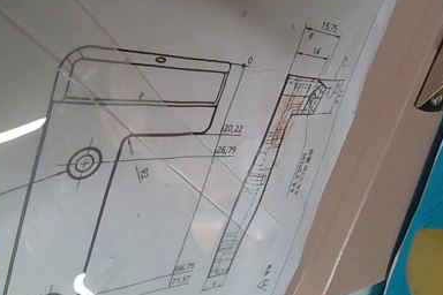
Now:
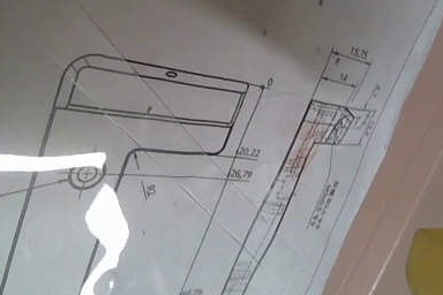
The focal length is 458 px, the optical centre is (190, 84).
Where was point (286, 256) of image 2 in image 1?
[268, 223]
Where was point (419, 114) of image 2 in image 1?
[381, 80]
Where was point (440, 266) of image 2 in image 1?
on the gripper
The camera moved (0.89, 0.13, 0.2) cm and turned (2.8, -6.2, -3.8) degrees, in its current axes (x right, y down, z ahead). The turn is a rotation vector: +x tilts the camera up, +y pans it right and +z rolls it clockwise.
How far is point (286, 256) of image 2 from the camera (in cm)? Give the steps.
In image 1: (268, 223)
Lens distortion: small
Corrected for the turn = (268, 223) rotated by (-2.8, 6.2, 3.8) degrees = (311, 258)
Parallax in x = 311 - 286 = 25 px
Pixels from centre = 311 - 190 = 121 px
Depth = (focal length * move right - pixels from centre * move ahead) / parallax = (458 * 0.89 - 121 * 0.2) / 25 = (407.62 - 24.2) / 25 = 383.42 / 25 = 15.3 cm
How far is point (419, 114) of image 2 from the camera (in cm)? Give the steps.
In image 1: (381, 80)
Lens distortion: small
Corrected for the turn = (381, 80) rotated by (-2.8, 6.2, 3.8) degrees = (442, 118)
Parallax in x = 442 - 419 = 23 px
Pixels from centre = 442 - 190 = 252 px
Depth = (focal length * move right - pixels from centre * move ahead) / parallax = (458 * 0.89 - 252 * 0.2) / 23 = (407.62 - 50.4) / 23 = 357.22 / 23 = 15.5 cm
